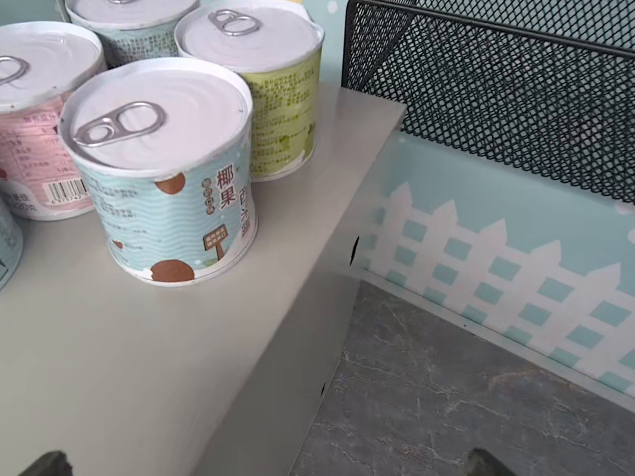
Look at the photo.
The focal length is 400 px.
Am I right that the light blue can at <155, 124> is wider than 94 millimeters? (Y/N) N
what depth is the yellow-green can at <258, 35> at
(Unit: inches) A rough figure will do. 8 inches
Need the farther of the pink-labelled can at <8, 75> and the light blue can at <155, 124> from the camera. the pink-labelled can
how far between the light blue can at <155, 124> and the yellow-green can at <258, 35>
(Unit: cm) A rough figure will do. 8 centimeters
